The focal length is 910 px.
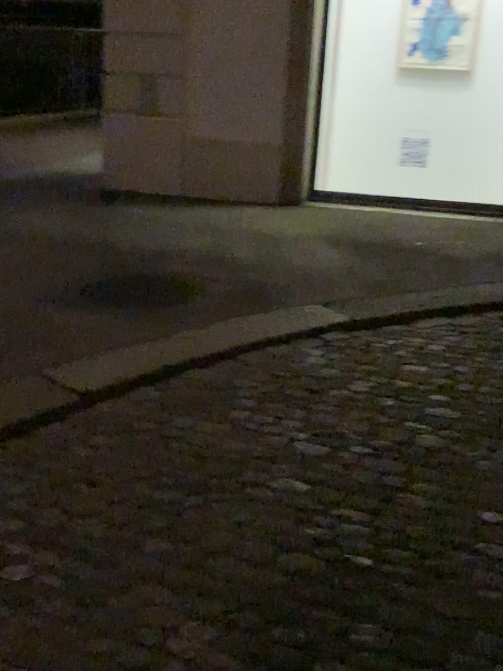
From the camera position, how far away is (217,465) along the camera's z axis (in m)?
2.96

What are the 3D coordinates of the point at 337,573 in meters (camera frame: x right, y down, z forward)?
(0.23, 0.62, 2.37)

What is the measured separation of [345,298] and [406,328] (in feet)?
1.74

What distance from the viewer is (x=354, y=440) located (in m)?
3.15

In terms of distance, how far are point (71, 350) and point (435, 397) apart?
1.53 m

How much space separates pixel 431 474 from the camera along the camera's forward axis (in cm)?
291

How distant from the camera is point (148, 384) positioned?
3.63 m

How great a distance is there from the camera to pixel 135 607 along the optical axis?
87.0 inches

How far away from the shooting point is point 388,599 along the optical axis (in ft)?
7.40

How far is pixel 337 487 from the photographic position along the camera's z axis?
9.26 feet

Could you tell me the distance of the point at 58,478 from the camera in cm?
286

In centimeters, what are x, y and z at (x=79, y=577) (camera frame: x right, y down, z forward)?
(-45, 63, 234)

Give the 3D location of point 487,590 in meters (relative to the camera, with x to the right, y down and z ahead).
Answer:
(0.60, 0.65, 2.29)

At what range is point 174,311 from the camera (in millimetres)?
4442
